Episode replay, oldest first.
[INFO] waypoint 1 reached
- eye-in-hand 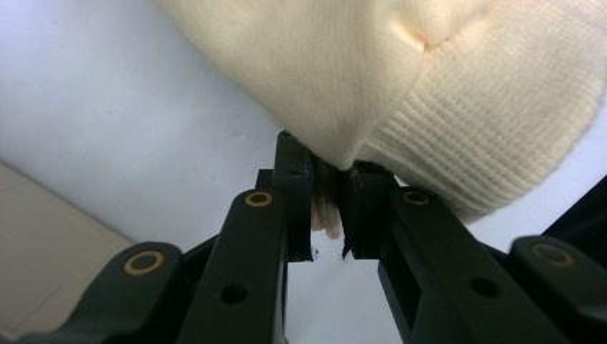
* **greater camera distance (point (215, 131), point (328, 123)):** point (215, 131)
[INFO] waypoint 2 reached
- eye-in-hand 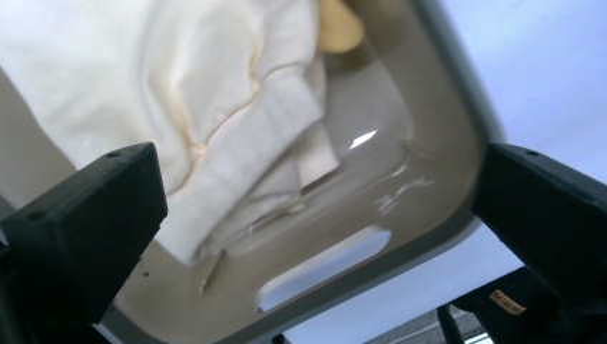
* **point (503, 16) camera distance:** 177 mm
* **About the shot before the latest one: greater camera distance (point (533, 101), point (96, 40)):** point (96, 40)
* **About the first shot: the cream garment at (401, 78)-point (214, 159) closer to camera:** the cream garment at (401, 78)
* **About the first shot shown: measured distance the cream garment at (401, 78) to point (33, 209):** 152 mm
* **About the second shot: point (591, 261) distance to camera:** 59 mm
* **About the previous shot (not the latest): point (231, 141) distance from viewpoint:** 150 mm
